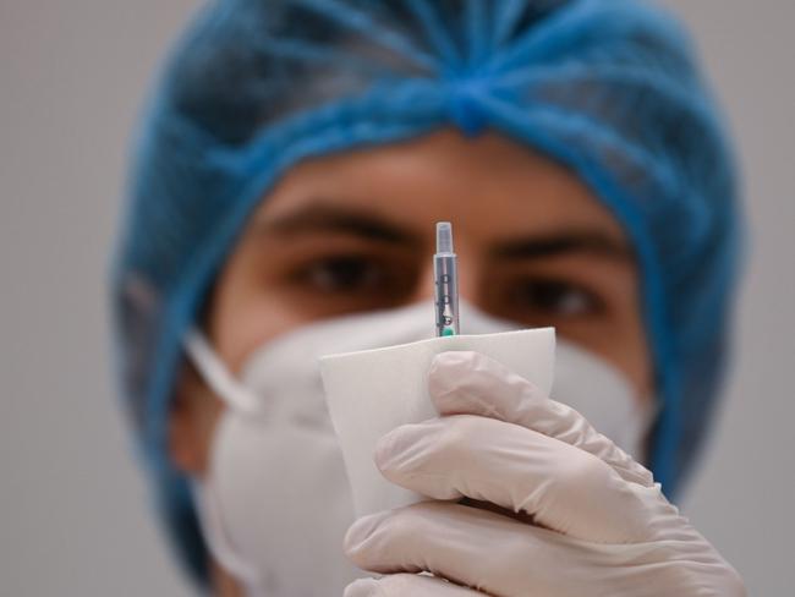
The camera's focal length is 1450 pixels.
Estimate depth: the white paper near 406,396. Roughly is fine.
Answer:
The white paper near 406,396 is at a depth of 35 cm.
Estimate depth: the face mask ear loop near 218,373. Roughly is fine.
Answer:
The face mask ear loop near 218,373 is at a depth of 51 cm.
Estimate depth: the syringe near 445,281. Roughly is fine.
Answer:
The syringe near 445,281 is at a depth of 35 cm.
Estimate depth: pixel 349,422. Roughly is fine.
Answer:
Pixel 349,422 is at a depth of 35 cm.
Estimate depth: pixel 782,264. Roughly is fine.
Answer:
Pixel 782,264 is at a depth of 65 cm.
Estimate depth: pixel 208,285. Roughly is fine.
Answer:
Pixel 208,285 is at a depth of 53 cm.
